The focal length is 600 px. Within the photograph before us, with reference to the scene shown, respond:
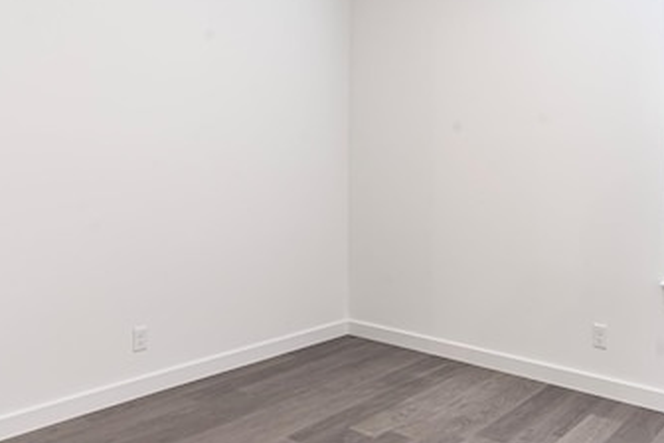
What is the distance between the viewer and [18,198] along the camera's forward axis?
3042 millimetres

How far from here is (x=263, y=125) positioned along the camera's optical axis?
4022 millimetres

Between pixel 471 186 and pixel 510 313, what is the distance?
0.83m

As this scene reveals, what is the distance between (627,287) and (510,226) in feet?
2.55

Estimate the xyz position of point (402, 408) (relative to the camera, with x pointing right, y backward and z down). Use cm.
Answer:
(38, -321, 97)

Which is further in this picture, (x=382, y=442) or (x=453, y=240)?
(x=453, y=240)

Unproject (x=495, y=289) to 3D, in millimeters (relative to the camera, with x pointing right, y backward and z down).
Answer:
(1035, -3703, 423)

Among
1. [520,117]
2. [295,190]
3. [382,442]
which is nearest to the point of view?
[382,442]

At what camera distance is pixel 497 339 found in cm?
372

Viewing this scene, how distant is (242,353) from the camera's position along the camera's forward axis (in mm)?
3996

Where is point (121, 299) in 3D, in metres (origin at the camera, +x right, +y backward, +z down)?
(-1.11, -3.44, 0.41)

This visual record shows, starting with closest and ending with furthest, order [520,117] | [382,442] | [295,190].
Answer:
[382,442] → [520,117] → [295,190]

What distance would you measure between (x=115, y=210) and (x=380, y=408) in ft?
5.78

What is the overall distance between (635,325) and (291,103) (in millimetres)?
2589

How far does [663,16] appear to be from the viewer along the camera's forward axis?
280 cm

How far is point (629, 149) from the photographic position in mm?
2987

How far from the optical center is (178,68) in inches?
140

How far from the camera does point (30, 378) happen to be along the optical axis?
10.3 ft

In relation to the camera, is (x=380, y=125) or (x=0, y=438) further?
(x=380, y=125)

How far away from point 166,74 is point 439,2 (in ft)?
5.91

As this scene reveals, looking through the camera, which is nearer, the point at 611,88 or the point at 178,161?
the point at 611,88

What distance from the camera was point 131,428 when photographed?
314 centimetres

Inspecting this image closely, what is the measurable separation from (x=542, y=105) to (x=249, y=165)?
1.89m
